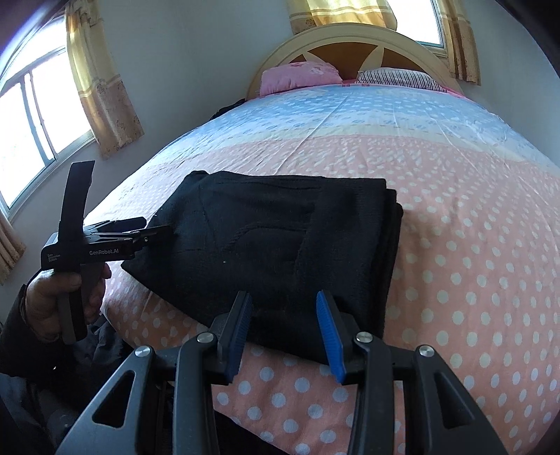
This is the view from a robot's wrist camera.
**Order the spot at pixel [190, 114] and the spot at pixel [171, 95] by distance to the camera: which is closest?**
The spot at pixel [171, 95]

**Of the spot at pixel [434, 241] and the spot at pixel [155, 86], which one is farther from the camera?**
The spot at pixel [155, 86]

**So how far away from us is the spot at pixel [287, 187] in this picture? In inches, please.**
7.3 in

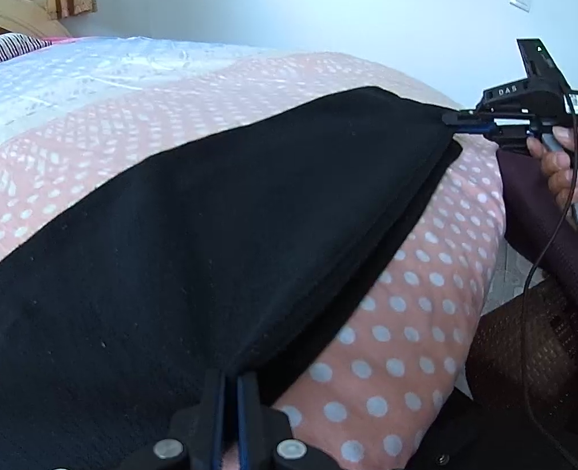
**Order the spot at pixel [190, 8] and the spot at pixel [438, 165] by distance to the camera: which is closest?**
The spot at pixel [438, 165]

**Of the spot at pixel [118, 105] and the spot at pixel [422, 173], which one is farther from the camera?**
The spot at pixel [118, 105]

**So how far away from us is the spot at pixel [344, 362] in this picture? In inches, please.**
5.5 in

